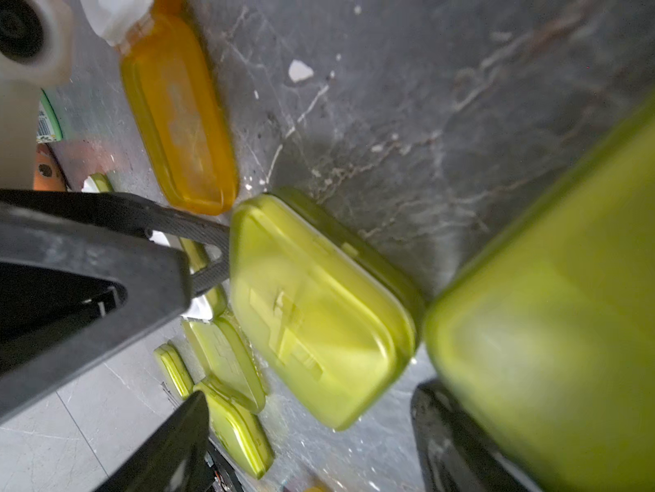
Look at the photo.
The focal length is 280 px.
Seen from the camera, the open orange pillbox at (180, 118) lies at a depth of thirteen centimetres.
Seen from the camera, the closed yellow-green pillbox at (321, 306) lies at a depth of eight centimetres.
Seen from the camera, the spot at (27, 104) lies at a depth of ten centimetres.
Seen from the camera, the spot at (455, 128) lies at a depth of six centimetres.
Seen from the camera, the spot at (229, 413) lies at a depth of twenty-three centimetres.
Seen from the camera, the spot at (311, 167) lies at a depth of nine centimetres.
In camera coordinates, the spot at (180, 345) has a depth of thirty-four centimetres.
From the viewpoint of this photo, the spot at (254, 469) is twenty-four centimetres away.
